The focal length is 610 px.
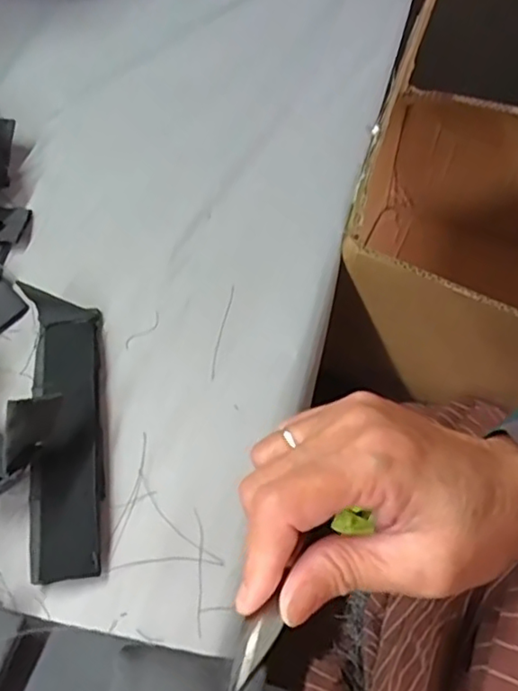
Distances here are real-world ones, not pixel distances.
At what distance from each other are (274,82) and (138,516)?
0.394m

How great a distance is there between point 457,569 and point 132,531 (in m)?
0.241

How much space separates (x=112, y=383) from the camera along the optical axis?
1.460ft

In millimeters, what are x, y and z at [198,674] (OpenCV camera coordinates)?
(-21, 110, 205)

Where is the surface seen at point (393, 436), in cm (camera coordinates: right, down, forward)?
(4.6, 3.2, 21.6)

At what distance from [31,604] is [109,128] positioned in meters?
0.401

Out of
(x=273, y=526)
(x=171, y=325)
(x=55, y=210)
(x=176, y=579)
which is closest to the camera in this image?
(x=273, y=526)

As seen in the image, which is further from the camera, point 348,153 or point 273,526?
point 348,153

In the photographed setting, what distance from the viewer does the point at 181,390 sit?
44.3 cm

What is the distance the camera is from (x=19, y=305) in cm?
47.6

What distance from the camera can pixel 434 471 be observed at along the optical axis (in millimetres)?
215

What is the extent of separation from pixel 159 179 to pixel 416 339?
26.2 centimetres

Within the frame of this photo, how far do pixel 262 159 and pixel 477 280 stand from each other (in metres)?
0.734

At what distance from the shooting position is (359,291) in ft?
1.703

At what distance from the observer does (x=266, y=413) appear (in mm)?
430

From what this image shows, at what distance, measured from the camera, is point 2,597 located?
372 mm

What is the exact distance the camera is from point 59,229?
0.510 meters

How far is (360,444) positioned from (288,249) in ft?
0.983

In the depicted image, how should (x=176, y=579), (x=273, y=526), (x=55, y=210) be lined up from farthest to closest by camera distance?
(x=55, y=210), (x=176, y=579), (x=273, y=526)

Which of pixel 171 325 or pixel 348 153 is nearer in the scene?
pixel 171 325

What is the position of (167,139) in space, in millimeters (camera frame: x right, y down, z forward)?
(-82, -184, 546)

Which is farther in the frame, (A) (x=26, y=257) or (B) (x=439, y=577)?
(A) (x=26, y=257)

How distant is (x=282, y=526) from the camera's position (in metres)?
0.207
